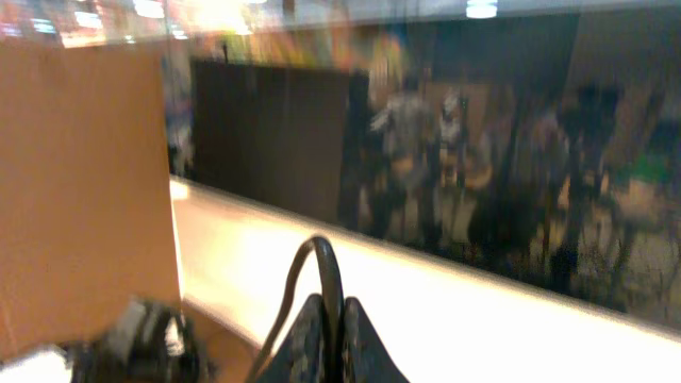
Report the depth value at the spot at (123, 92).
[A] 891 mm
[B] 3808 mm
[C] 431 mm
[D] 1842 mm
A
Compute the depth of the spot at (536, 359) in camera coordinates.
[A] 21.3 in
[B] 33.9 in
A
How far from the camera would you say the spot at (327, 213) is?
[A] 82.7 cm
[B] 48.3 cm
A
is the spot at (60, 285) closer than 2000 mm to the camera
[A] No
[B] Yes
B
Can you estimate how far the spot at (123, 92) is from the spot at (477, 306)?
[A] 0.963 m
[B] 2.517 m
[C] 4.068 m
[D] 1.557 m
A
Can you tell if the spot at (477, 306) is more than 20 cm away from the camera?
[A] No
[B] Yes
B
